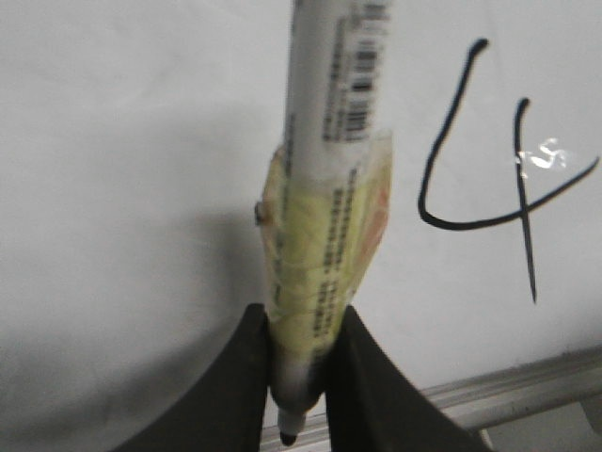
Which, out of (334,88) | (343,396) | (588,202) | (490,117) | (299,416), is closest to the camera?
(334,88)

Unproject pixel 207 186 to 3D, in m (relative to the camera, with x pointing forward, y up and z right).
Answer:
(0.140, 0.006, -0.028)

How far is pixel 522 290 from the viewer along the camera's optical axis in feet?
0.614

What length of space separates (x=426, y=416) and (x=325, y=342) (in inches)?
1.18

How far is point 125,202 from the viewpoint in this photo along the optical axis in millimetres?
134

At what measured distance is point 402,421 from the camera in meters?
0.068

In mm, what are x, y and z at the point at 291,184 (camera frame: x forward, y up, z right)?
(73, 4, -2)

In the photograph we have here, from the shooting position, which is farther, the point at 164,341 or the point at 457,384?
the point at 457,384

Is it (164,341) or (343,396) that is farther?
(164,341)

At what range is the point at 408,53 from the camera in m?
0.151

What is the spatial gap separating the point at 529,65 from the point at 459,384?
12.3 centimetres

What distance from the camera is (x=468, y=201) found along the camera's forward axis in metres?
0.171

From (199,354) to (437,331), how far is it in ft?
0.293

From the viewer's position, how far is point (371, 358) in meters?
0.086

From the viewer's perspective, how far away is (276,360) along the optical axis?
10.1 centimetres

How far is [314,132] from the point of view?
0.218ft

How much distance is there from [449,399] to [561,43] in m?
0.139

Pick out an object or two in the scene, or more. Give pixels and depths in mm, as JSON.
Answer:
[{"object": "white marker", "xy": [329, 187], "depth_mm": 72}]
